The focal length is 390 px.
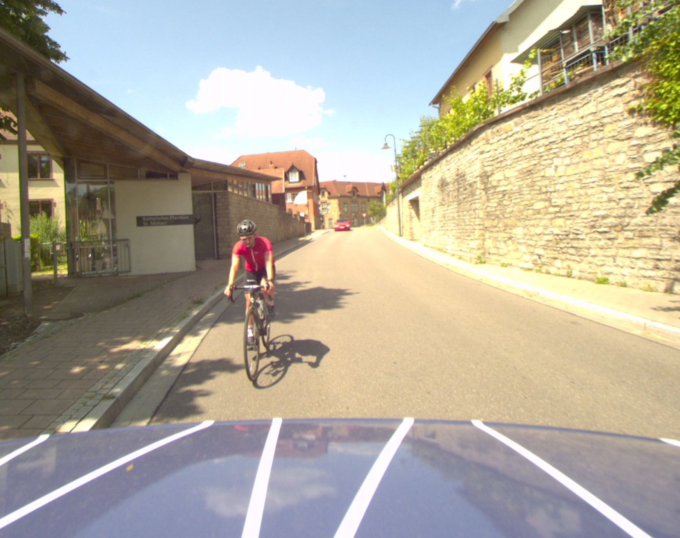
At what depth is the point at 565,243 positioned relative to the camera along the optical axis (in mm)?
9206

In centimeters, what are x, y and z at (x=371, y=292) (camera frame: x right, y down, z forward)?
(62, 50, 930)

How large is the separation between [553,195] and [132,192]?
36.4 ft

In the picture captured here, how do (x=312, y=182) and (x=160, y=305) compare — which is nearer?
(x=160, y=305)

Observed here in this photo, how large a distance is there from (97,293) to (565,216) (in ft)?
34.8

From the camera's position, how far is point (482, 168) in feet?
37.7

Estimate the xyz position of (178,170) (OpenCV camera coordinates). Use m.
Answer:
(-4.95, -2.95, 10.94)

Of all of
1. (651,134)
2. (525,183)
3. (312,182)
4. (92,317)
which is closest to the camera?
(92,317)

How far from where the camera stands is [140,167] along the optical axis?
35.2 feet

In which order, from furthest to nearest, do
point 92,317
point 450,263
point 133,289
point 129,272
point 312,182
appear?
point 312,182 → point 450,263 → point 129,272 → point 133,289 → point 92,317

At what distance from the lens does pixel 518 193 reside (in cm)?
1032

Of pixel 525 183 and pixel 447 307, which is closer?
pixel 447 307

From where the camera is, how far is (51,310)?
6.74 m

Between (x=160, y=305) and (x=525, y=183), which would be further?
(x=525, y=183)

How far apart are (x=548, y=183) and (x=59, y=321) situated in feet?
33.9

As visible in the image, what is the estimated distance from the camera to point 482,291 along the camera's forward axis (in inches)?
365

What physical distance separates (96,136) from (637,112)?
33.4 ft

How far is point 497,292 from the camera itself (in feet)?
30.9

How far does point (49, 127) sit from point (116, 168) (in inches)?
137

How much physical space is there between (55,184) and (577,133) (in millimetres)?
28365

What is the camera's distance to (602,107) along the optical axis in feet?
26.2

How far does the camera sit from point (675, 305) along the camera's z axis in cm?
719

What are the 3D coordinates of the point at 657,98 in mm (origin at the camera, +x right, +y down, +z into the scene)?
(5104, -2836, 7055)
